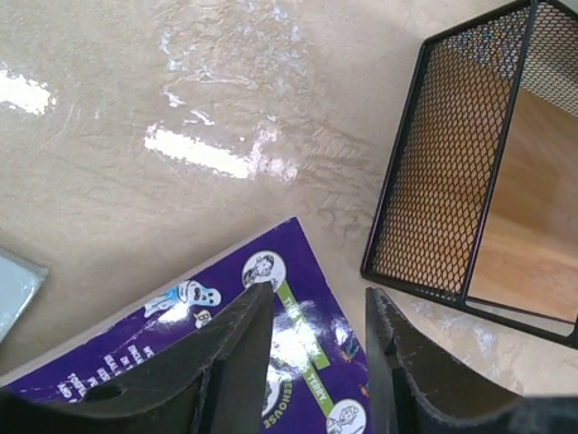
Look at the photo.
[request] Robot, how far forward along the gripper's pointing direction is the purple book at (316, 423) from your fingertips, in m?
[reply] 0.008 meters.
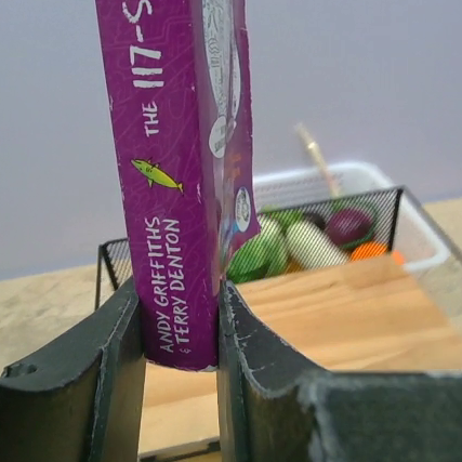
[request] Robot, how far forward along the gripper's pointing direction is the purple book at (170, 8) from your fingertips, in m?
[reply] 0.014 meters.
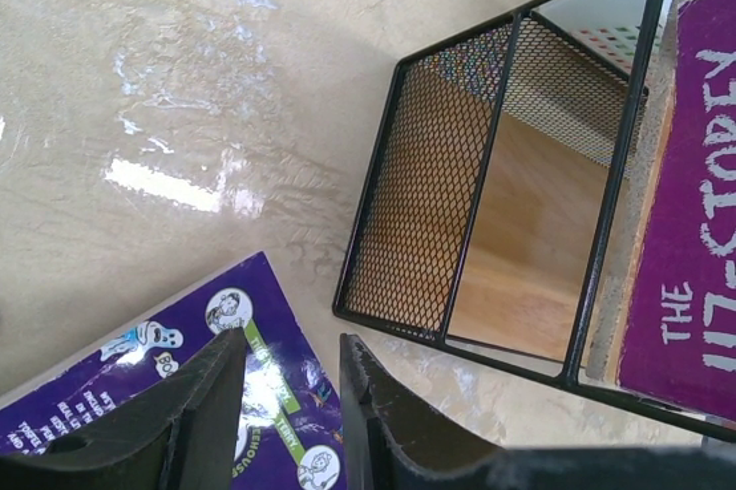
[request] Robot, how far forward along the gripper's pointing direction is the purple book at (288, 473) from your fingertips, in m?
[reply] 0.007 meters.
